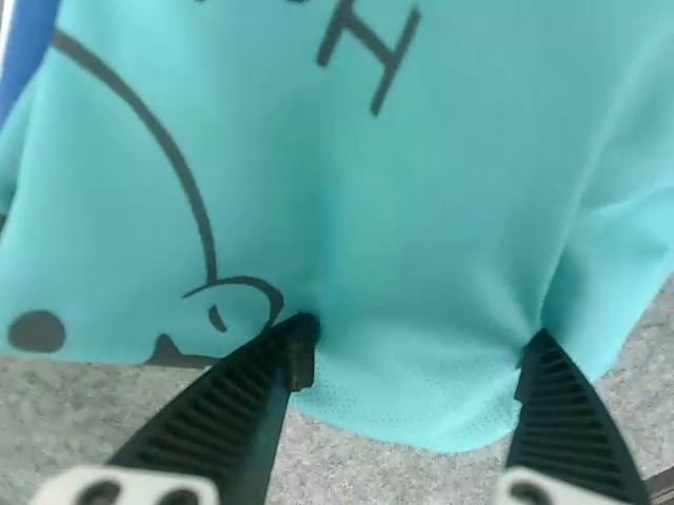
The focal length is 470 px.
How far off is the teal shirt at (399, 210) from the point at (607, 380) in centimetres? 11.4 centimeters.
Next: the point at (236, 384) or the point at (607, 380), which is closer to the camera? The point at (236, 384).
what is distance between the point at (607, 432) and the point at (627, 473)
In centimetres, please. 1.0 centimeters.
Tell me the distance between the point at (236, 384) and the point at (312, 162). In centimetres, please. 5.3 centimeters.
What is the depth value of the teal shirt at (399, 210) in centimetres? 11.4 centimeters.
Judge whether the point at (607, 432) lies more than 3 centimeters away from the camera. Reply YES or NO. YES.
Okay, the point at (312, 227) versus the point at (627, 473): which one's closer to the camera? The point at (627, 473).
